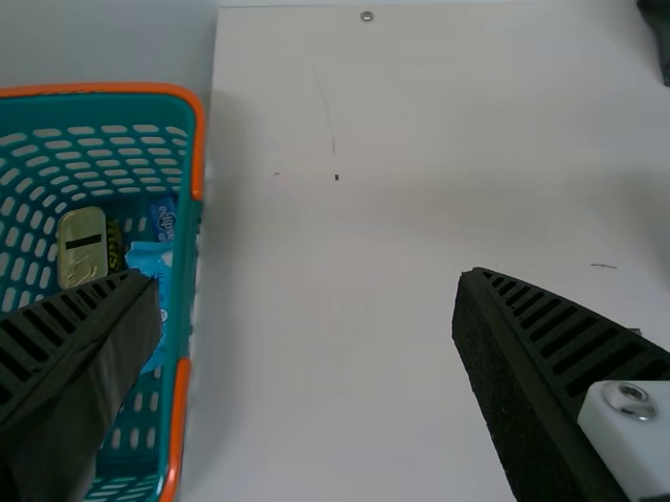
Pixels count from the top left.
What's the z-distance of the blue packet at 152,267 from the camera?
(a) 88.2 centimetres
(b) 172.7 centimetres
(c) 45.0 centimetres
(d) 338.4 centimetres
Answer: c
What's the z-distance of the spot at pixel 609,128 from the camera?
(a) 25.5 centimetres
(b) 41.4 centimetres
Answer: b
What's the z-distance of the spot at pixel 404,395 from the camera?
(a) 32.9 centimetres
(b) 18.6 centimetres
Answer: a
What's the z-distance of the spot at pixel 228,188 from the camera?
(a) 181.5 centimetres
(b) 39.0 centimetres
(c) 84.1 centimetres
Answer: b
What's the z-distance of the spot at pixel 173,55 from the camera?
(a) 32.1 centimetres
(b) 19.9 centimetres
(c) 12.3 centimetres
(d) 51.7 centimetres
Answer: d
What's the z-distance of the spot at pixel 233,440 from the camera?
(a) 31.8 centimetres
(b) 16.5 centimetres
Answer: a
